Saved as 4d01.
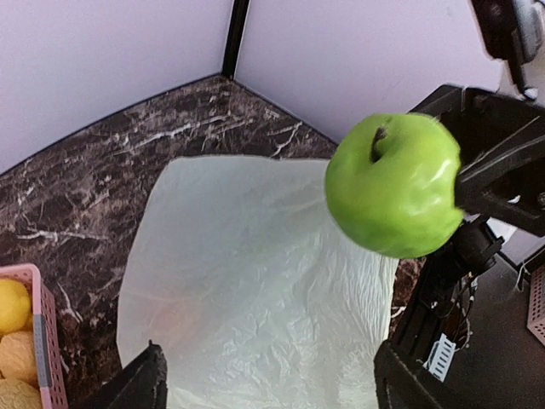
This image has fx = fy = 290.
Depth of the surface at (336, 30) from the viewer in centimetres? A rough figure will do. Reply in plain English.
Measured from the camera, the surface at (336, 30) is 59 cm away.
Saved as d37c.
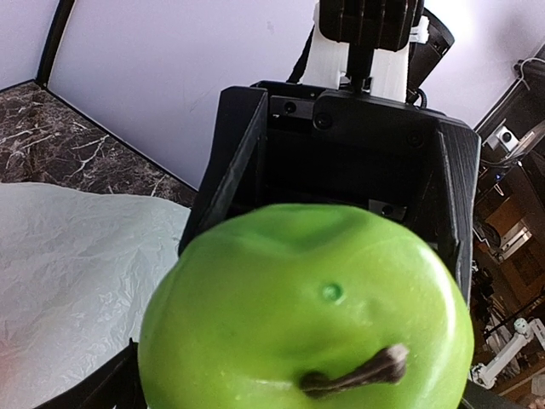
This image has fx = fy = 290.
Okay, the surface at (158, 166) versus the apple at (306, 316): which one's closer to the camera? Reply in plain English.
Measured from the camera, the closer of the surface at (158, 166) and the apple at (306, 316) is the apple at (306, 316).
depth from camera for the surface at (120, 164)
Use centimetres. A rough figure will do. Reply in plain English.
The surface at (120, 164) is at a depth of 57 cm.
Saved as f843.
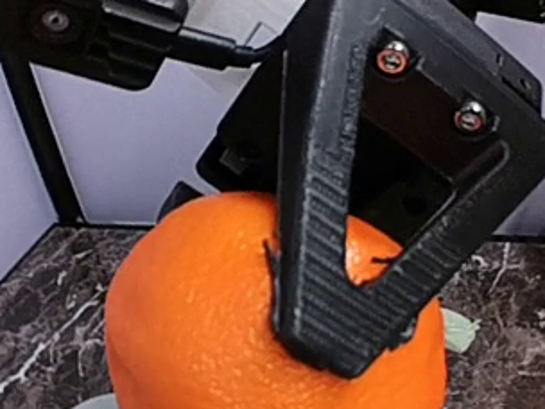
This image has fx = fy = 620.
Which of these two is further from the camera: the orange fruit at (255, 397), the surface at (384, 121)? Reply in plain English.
Between the orange fruit at (255, 397) and the surface at (384, 121), the greater distance from the camera belongs to the surface at (384, 121).
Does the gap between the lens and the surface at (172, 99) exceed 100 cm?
No.
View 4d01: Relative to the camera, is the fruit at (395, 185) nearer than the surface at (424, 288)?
Yes.
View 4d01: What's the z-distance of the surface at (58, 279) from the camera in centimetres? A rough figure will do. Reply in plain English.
The image puts the surface at (58, 279) at a depth of 34 cm.
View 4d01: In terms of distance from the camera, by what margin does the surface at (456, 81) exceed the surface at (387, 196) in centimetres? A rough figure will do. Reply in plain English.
The surface at (456, 81) is farther from the camera than the surface at (387, 196) by 36 cm.
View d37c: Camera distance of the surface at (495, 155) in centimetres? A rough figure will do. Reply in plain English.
The surface at (495, 155) is at a depth of 54 cm.
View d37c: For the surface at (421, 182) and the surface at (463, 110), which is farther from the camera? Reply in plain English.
Ranking the surface at (421, 182) and the surface at (463, 110) by depth, the farther comes out as the surface at (463, 110).
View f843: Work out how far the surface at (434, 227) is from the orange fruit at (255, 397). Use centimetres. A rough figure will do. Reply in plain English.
The segment joining the surface at (434, 227) and the orange fruit at (255, 397) has a length of 5 cm.
